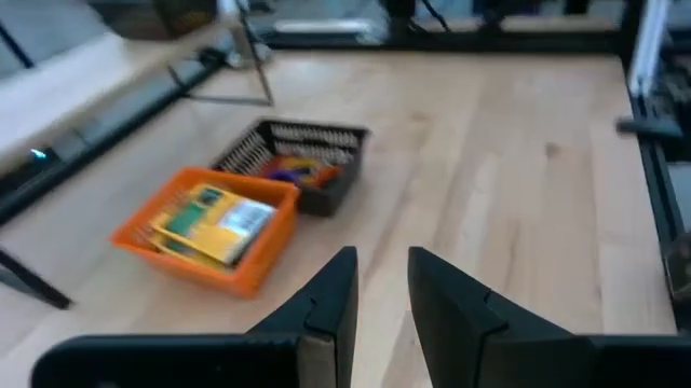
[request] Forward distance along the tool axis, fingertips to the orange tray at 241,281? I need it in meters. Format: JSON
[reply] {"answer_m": 0.15}
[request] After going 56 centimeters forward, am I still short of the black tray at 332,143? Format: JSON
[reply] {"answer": false}
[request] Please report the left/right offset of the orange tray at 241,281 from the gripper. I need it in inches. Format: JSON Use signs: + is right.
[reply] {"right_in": -4}
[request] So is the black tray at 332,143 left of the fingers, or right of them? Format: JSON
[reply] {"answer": "left"}
